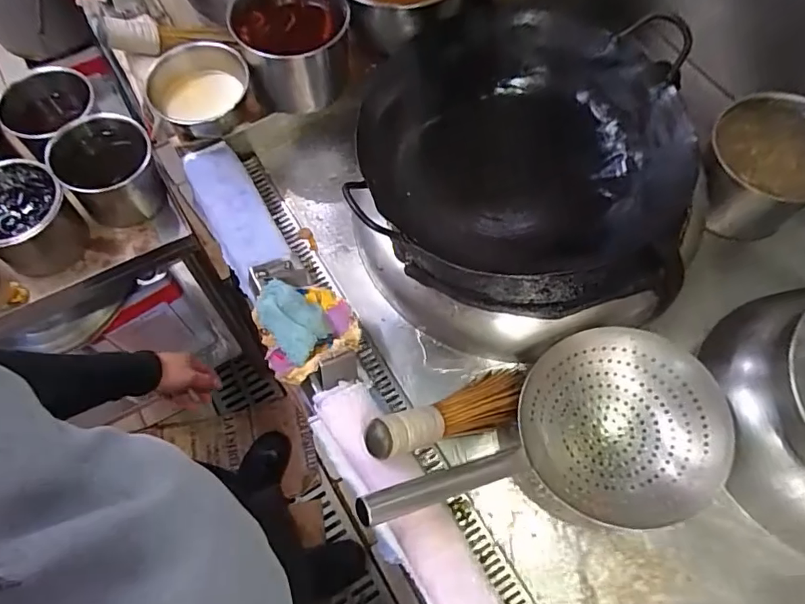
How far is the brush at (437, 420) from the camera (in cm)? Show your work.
Edge pixels: (366, 446), (523, 382)
True size across the line of sight ≈ 22.8 cm
Size in pixels = √((523 − 366)² + (446 − 382)²) = 170 px
Focal length ≈ 490 px
Depth = focal length × true size / size in pixels = 490 × 22.8 / 170 = 65.7 cm
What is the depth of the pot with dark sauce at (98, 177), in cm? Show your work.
Edge pixels: (79, 120), (146, 222)
True size across the line of sight ≈ 20.9 cm
Size in pixels = √((146 − 79)² + (222 − 120)²) = 122 px
Depth = focal length × true size / size in pixels = 490 × 20.9 / 122 = 83.9 cm
